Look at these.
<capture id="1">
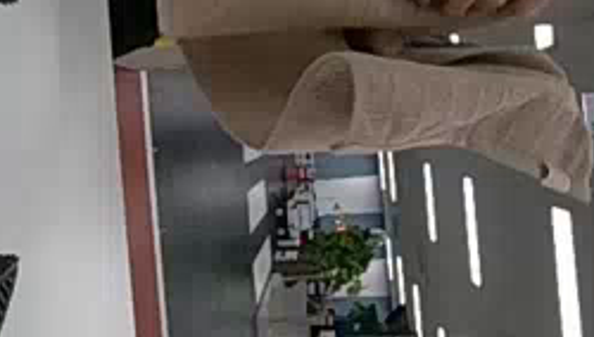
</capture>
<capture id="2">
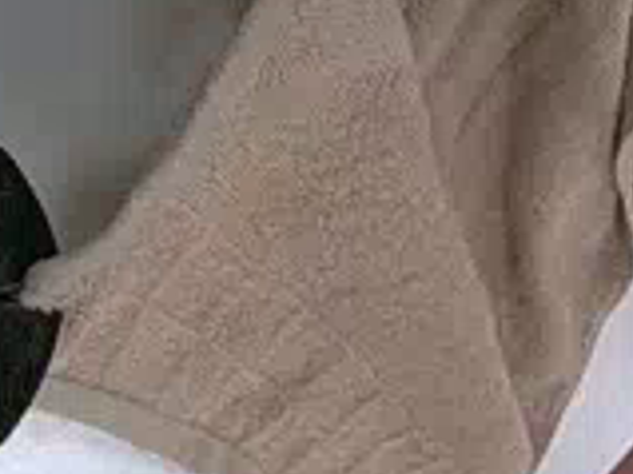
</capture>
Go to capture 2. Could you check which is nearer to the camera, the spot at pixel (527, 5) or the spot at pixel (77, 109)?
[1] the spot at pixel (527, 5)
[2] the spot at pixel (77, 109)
2
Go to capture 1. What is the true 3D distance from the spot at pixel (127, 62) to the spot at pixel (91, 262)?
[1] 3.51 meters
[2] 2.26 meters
2
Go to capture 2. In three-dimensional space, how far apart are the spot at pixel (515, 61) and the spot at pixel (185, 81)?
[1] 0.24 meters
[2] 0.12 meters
2
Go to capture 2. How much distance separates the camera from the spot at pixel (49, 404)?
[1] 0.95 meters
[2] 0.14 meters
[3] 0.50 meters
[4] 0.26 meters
4
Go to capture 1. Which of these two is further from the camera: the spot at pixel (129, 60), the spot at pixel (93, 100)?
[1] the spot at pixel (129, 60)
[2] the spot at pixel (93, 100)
1
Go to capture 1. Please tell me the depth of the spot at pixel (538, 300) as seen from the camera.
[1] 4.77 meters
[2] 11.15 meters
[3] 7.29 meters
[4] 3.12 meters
1
